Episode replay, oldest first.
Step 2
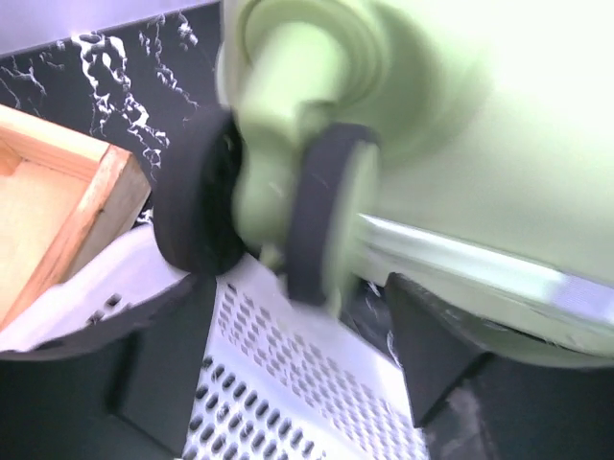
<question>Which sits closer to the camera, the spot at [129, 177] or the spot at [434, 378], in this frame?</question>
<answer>The spot at [434, 378].</answer>
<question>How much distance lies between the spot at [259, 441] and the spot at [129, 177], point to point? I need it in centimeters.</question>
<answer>Approximately 19.2 centimetres.</answer>
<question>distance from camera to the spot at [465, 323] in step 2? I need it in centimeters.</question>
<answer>Approximately 9.4 centimetres.</answer>
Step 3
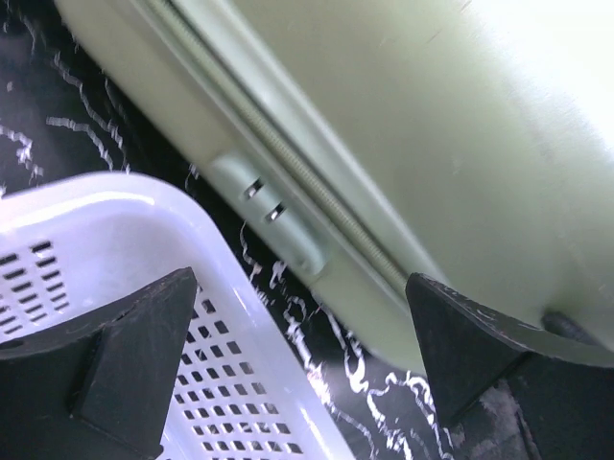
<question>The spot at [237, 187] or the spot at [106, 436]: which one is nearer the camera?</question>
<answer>The spot at [106, 436].</answer>
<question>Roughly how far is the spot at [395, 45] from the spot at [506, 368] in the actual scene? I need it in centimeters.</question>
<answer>Approximately 10.4 centimetres.</answer>
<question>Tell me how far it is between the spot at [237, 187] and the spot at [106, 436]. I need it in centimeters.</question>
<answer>Approximately 12.3 centimetres.</answer>
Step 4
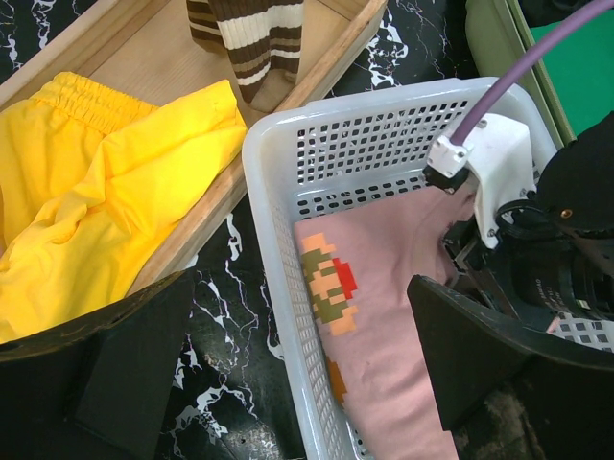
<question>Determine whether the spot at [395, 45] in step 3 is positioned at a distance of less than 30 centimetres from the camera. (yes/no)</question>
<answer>Yes.</answer>
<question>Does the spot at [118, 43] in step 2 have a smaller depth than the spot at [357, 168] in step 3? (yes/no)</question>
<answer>No.</answer>
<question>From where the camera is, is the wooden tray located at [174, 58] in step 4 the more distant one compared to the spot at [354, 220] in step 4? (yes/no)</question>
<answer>Yes.</answer>
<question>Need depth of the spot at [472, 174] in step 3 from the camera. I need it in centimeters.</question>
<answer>Approximately 14.0 centimetres.</answer>
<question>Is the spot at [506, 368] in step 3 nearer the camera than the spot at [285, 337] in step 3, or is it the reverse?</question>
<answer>The spot at [506, 368] in step 3.</answer>
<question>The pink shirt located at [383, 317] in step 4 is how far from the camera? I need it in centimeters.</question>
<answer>Approximately 33.2 centimetres.</answer>
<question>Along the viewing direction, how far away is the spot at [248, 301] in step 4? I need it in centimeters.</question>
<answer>Approximately 37.1 centimetres.</answer>
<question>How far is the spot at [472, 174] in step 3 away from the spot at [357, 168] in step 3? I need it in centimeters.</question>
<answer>Approximately 4.8 centimetres.</answer>
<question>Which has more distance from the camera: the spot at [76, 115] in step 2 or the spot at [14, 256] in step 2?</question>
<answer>The spot at [76, 115] in step 2.</answer>
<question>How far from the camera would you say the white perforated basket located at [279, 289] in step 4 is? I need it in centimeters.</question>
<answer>Approximately 27.0 centimetres.</answer>
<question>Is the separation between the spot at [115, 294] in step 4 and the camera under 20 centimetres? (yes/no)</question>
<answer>No.</answer>
